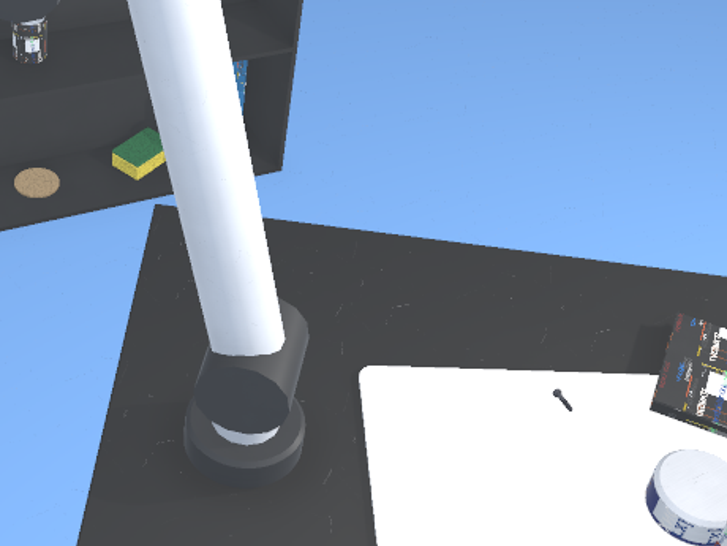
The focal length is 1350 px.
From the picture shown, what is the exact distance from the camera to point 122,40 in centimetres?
258.9

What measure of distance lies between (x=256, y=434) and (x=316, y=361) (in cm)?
15.1

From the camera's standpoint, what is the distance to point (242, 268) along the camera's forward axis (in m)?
1.015

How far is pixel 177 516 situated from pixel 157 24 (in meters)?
0.441

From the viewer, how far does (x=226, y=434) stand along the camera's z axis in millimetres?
1141

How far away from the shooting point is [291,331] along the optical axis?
1111mm

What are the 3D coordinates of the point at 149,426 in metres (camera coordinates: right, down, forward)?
(-0.188, 0.135, 1.188)

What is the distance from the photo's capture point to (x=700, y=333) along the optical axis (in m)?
1.349

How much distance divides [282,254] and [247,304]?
0.337 meters

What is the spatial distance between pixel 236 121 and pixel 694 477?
1.735ft

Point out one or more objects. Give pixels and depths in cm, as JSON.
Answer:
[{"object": "can", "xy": [693, 496], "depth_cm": 116.8}]

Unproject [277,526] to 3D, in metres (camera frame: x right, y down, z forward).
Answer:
(-0.072, 0.211, 1.131)

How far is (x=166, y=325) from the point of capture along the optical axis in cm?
127.9

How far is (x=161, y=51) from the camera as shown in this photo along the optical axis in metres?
0.887

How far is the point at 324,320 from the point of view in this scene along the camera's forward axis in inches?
51.67
